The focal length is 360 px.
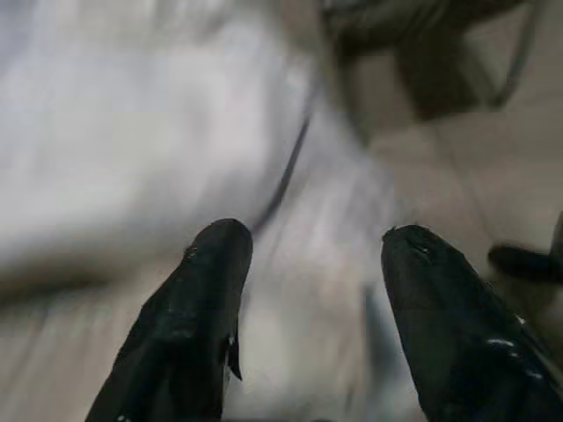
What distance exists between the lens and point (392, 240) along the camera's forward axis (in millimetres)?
96

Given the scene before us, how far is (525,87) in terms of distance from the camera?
2.810 feet

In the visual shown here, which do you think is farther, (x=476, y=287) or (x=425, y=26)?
(x=425, y=26)

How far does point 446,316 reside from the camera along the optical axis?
66 mm

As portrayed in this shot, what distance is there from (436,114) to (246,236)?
2.980 feet

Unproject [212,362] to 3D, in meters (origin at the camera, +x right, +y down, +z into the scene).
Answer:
(-0.013, 0.027, 0.064)

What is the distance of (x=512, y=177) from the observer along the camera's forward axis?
83.5 centimetres

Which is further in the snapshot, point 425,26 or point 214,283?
point 425,26

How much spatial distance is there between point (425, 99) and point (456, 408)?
3.115 ft

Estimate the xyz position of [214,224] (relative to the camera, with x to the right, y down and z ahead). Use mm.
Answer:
(-19, 3, 96)

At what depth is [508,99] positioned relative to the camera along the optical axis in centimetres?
85.9

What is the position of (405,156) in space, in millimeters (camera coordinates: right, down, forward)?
(296, -140, 883)

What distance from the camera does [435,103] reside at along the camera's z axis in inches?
35.06

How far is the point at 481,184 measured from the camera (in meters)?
0.84

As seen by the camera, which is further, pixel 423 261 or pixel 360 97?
pixel 360 97

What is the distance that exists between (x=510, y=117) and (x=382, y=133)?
0.986 ft

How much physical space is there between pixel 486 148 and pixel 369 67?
35.9 centimetres

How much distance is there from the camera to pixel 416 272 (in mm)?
79

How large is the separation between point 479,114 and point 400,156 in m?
0.21

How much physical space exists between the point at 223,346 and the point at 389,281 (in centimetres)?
4.8

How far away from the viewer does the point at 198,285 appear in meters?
0.07
